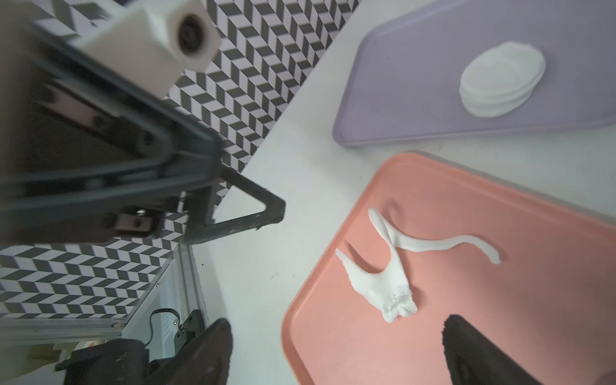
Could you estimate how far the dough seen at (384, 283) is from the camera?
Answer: 217 mm
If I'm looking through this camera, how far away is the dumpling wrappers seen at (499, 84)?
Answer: 202 mm
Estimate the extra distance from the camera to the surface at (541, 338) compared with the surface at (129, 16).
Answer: 46 mm
